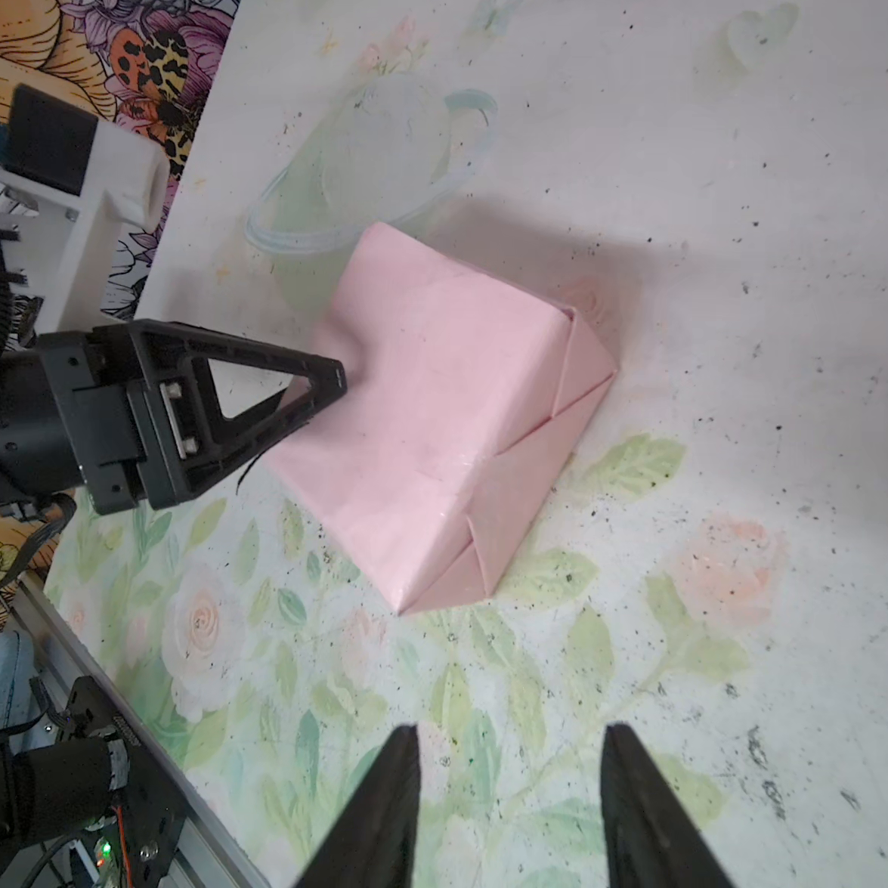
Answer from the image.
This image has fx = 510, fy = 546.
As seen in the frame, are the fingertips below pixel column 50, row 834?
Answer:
No
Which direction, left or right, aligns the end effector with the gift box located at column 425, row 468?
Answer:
Left
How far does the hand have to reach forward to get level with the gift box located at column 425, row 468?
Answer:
13.7cm
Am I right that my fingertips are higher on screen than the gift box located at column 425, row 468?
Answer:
No
